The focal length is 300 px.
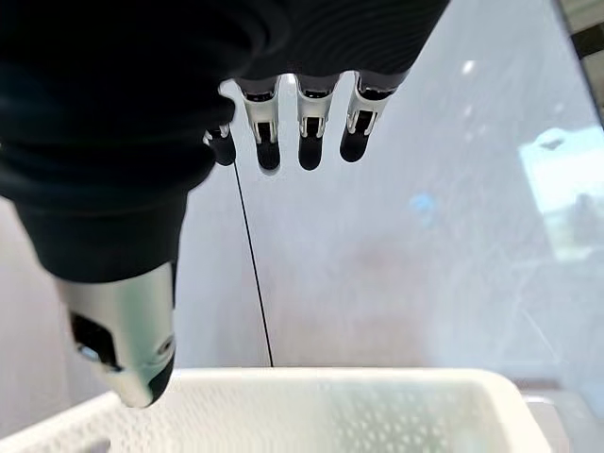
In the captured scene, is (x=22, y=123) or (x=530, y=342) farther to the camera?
(x=530, y=342)

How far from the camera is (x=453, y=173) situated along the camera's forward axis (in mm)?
464

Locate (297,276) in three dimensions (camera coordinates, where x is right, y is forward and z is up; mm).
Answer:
(20, 584, -73)

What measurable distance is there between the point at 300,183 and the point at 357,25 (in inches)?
22.05

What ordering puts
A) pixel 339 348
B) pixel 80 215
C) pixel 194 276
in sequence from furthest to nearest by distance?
pixel 194 276, pixel 339 348, pixel 80 215

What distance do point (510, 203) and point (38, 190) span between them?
1.707 ft

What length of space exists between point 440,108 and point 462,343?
370 mm

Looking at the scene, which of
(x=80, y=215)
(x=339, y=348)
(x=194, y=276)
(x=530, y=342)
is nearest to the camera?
(x=80, y=215)

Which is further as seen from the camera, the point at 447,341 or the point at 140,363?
the point at 447,341

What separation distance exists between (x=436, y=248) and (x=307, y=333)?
0.894 ft

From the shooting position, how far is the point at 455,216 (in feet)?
1.50

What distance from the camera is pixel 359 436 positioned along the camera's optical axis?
259 mm

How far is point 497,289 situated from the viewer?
16.65 inches

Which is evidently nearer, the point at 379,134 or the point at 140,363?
the point at 140,363

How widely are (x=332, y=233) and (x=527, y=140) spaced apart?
317 mm

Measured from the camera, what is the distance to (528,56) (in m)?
0.43

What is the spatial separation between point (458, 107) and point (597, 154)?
0.19 m

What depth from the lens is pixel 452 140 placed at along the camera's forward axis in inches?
18.50

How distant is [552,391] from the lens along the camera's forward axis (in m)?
0.38

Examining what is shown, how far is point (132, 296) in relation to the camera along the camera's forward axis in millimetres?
57

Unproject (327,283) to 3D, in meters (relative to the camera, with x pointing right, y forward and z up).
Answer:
(0.074, 0.550, -0.081)

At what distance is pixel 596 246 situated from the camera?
376mm

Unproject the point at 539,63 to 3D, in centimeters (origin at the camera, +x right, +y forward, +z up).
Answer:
(36.3, 42.5, 25.4)
